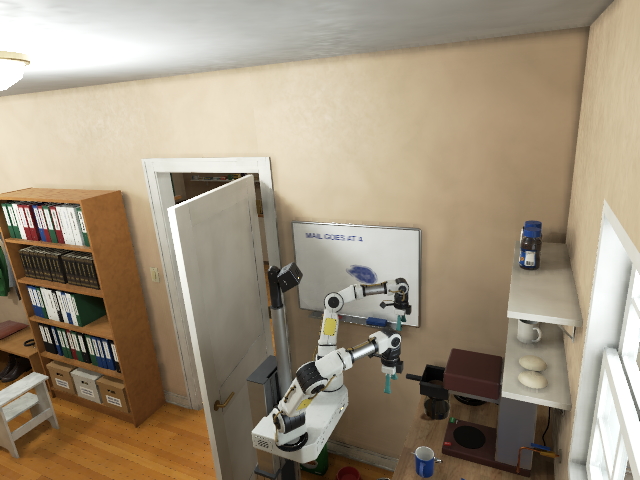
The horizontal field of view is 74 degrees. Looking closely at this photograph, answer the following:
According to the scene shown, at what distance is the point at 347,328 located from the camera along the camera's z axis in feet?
9.077

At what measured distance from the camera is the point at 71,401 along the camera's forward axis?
390.6 cm

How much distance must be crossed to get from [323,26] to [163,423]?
3390mm

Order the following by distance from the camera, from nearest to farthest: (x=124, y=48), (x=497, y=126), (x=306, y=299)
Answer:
(x=124, y=48)
(x=497, y=126)
(x=306, y=299)

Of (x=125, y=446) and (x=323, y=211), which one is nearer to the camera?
(x=323, y=211)

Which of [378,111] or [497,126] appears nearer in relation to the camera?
[497,126]

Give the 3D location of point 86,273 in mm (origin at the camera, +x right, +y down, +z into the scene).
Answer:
(-1793, 257, 3286)

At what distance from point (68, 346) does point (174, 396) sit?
0.998 metres

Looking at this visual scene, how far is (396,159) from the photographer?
2.292 meters

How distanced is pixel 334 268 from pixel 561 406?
145.3cm

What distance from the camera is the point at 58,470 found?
3160 millimetres

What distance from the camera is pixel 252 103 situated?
255.9cm

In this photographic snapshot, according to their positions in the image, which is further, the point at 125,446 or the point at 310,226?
the point at 125,446

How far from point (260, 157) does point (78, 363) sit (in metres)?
2.512

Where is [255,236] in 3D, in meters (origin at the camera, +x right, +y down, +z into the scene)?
(-0.410, -0.022, 2.717)

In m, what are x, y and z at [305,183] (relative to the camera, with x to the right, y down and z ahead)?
(-0.087, -0.340, 2.572)

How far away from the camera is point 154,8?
95.7 cm

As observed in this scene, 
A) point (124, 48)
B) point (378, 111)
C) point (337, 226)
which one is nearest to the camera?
point (124, 48)

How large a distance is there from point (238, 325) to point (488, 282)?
4.682 feet

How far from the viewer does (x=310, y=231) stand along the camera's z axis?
264.4cm

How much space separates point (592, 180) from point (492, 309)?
3.583 ft

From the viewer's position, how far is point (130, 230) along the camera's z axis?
3.364 meters

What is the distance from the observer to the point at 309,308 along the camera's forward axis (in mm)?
2830
